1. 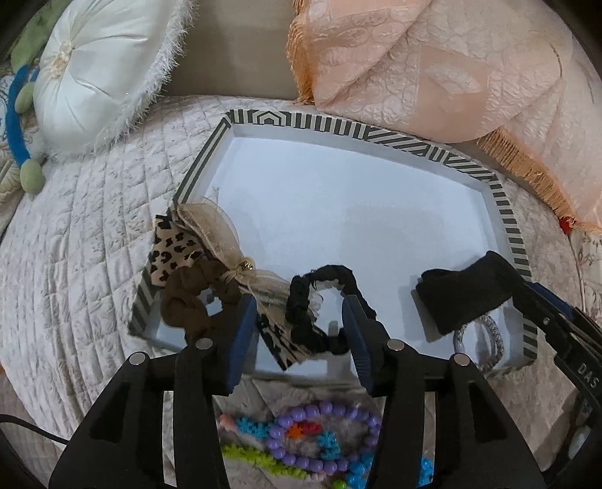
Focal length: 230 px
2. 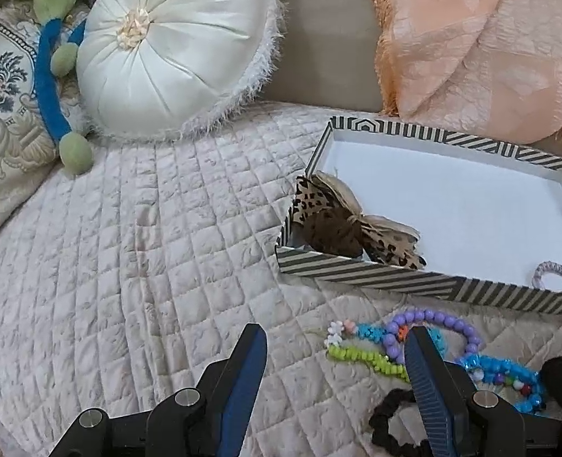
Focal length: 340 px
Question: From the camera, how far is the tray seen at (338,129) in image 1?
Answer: 8.5 inches

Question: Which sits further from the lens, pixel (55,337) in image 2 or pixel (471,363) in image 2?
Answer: pixel (55,337) in image 2

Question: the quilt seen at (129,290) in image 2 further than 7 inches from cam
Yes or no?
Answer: yes

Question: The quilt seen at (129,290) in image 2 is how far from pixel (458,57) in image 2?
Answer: 19.2 inches

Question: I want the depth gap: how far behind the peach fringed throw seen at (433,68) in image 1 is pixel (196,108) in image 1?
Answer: 3.7 inches

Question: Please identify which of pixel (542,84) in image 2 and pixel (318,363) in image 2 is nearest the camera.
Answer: pixel (318,363) in image 2

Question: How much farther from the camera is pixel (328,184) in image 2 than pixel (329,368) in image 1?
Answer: 6.7 inches

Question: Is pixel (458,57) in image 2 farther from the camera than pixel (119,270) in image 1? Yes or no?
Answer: yes

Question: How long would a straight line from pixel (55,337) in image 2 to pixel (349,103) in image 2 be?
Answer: 21.1 inches

